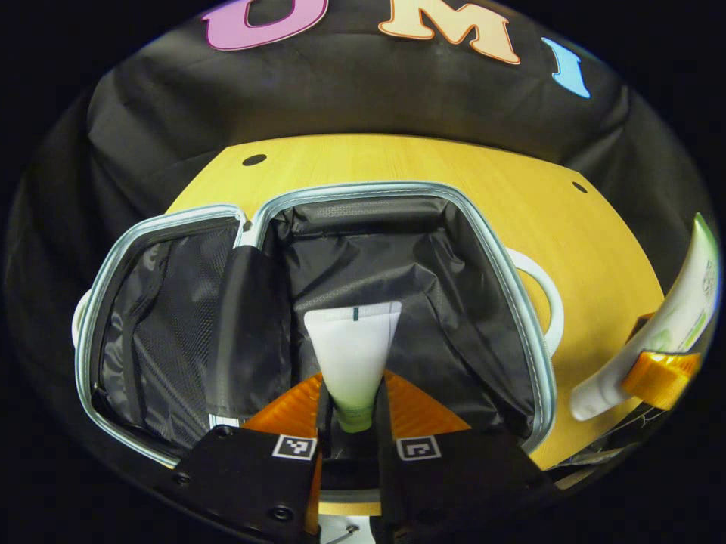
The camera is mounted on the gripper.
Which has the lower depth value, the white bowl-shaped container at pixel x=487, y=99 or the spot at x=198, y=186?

I don't see any white bowl-shaped container in this image.

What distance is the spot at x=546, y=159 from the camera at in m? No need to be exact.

The spot at x=546, y=159 is at a depth of 0.50 meters.

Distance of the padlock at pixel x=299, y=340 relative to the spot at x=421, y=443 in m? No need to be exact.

I don't see the padlock anywhere in the frame.

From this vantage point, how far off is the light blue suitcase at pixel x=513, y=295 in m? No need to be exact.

Looking through the camera, the light blue suitcase at pixel x=513, y=295 is about 0.18 meters away.

